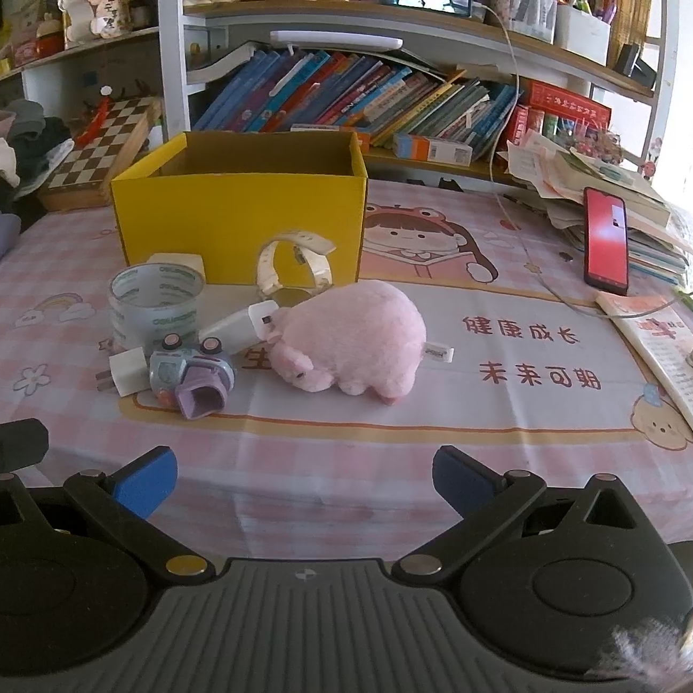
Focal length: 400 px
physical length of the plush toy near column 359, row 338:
0.10 meters
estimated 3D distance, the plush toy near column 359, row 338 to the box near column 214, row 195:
0.19 meters
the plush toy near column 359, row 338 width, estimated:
0.07 meters
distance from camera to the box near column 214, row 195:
0.33 meters
